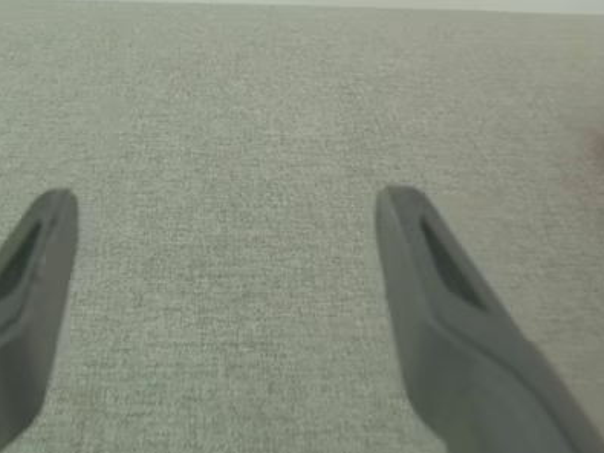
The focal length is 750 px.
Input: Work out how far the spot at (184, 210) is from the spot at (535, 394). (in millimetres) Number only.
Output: 203
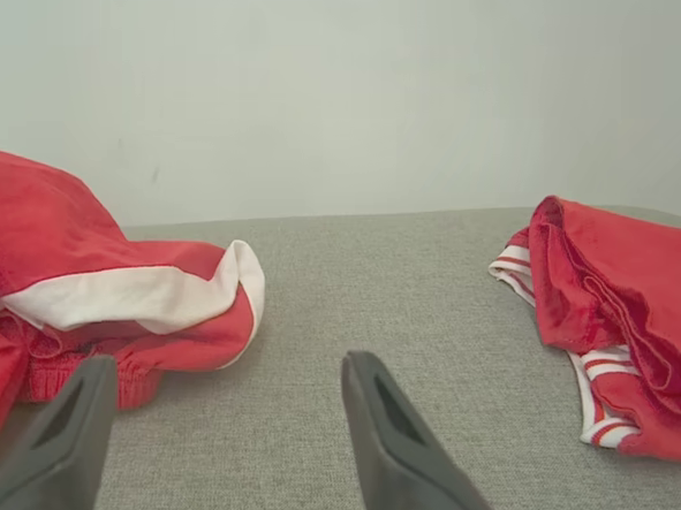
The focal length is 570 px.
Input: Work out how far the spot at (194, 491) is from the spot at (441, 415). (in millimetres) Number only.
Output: 111
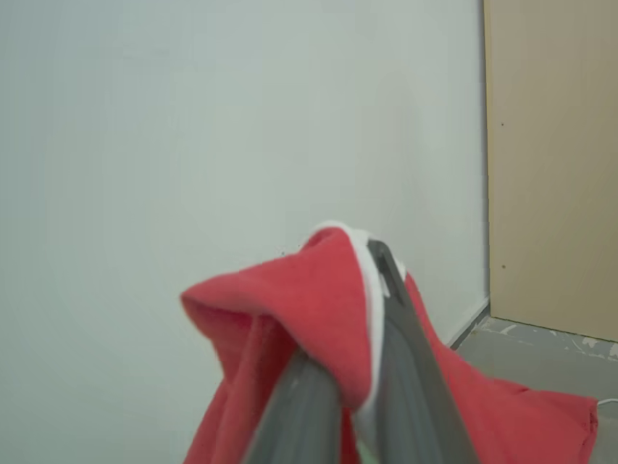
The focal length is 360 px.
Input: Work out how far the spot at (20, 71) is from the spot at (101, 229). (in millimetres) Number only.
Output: 181
